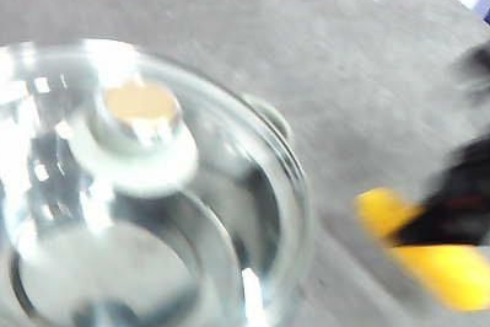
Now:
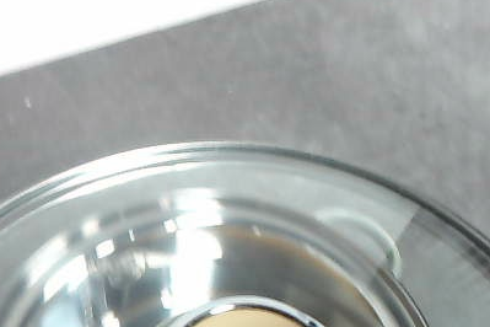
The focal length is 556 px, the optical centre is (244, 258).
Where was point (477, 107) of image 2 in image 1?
[389, 69]
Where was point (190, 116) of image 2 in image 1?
[130, 30]
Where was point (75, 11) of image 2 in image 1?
out of view
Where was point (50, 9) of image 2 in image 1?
out of view
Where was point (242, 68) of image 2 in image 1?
out of view
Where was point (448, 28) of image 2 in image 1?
[376, 2]
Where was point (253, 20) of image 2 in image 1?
out of view
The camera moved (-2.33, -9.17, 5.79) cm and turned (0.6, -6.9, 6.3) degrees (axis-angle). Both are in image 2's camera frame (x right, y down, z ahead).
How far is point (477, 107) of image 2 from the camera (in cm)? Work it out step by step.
Match in image 1: (389, 69)
Lens distortion: small
With the camera's turn undone = (389, 69) rotated by (-0.6, 6.9, -6.3) degrees = (440, 50)
Parallax in y = 50 − 107 = -57 px
Pixels from centre = 50 − 258 = -208 px
Depth = (focal length × move down − pixels from centre × move ahead) / parallax = (556 × (-9.17) − (-208) × 5.79) / (-57) = (-5098.52 − (-1204.32)) / (-57) = -3894.2 / (-57) = 68.3 cm
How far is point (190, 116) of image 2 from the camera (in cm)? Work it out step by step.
Match in image 1: (130, 30)
Lens distortion: small
With the camera's turn undone = (130, 30) rotated by (-0.6, 6.9, -6.3) degrees = (175, 51)
Parallax in y = 51 − 116 = -65 px
Pixels from centre = 51 − 258 = -207 px
Depth = (focal length × move down − pixels from centre × move ahead) / parallax = (556 × (-9.17) − (-207) × 5.79) / (-65) = (-5098.52 − (-1198.53)) / (-65) = -3899.99 / (-65) = 60.0 cm
